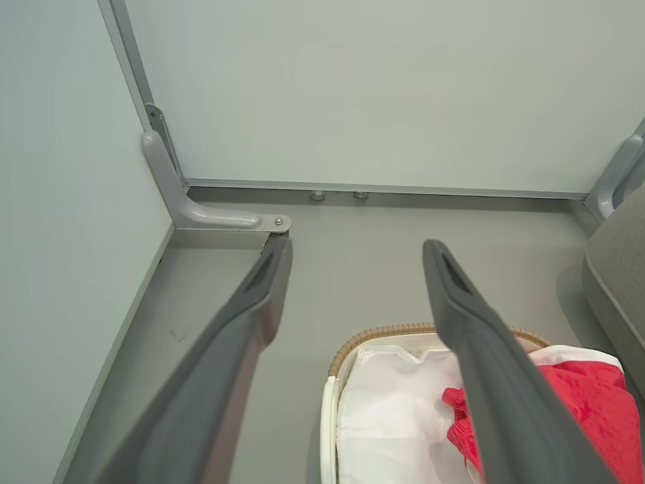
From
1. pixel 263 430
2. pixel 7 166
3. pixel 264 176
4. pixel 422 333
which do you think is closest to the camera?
pixel 7 166

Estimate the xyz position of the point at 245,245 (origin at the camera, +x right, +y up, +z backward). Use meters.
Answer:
(-0.154, -0.006, -0.688)

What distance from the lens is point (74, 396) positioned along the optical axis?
379 millimetres

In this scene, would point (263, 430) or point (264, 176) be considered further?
point (264, 176)

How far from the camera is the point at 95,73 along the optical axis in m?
0.388

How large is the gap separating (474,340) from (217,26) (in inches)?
23.07

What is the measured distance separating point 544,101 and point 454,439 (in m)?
0.600

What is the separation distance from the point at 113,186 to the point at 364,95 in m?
0.416

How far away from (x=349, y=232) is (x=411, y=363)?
35.5 cm

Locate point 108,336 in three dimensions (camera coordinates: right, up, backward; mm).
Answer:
(-272, -120, -438)

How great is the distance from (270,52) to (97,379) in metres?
0.523

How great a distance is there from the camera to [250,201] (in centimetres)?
78.6

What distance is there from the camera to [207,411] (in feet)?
0.199

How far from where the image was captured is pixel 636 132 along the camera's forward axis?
613mm

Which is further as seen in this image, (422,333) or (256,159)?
(256,159)

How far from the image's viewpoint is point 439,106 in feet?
1.924

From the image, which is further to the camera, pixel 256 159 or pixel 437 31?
pixel 256 159

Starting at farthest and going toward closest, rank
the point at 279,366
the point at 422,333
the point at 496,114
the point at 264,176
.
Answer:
the point at 264,176 → the point at 496,114 → the point at 279,366 → the point at 422,333

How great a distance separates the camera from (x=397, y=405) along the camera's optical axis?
1.396 feet

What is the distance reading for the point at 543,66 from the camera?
53.0cm

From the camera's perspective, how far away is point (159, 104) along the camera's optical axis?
0.589 m

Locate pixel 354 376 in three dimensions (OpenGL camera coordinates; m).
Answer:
(0.039, -0.161, -0.396)

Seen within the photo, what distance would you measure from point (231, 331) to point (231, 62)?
0.574 m
